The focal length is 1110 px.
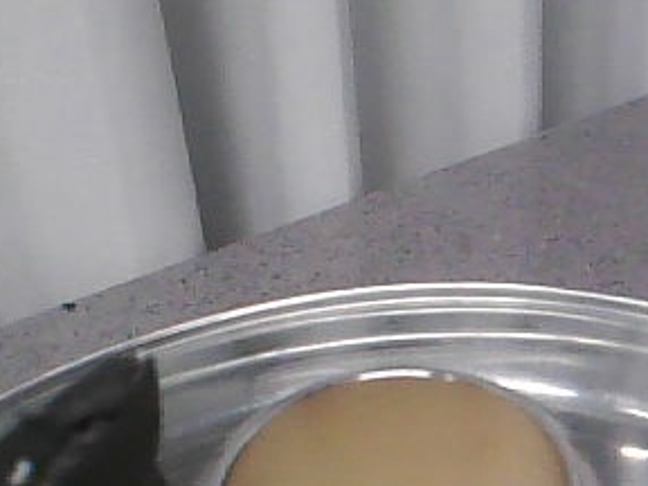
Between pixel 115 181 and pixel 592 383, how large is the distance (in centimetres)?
32.1

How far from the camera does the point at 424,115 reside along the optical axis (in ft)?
2.049

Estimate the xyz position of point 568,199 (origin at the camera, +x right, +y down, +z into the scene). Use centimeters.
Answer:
(13.2, -2.3, 59.0)

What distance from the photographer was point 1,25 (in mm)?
473

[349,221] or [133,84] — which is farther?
[349,221]

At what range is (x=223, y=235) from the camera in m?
0.589

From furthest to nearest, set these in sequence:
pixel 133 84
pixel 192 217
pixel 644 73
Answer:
pixel 644 73
pixel 192 217
pixel 133 84

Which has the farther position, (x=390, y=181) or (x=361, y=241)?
(x=390, y=181)

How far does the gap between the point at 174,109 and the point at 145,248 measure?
0.073 metres

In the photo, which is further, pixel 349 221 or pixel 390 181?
pixel 390 181

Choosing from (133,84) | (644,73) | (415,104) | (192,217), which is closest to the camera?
(133,84)

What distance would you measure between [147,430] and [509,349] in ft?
0.504

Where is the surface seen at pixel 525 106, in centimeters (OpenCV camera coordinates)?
(11.9, -8.0, 64.6)

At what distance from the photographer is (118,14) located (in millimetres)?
485

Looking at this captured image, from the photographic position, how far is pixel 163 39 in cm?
50.1

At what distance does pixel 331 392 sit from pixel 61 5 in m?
0.382

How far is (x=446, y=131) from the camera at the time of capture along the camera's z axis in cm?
63.6

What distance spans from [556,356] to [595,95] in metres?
0.453

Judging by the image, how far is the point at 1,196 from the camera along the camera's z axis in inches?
20.10

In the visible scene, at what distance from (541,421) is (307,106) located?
0.447m

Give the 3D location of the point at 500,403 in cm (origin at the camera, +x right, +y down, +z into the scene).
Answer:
(2.0, 1.8, 12.4)

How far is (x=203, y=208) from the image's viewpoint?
57.8 cm

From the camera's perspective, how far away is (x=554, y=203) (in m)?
0.586
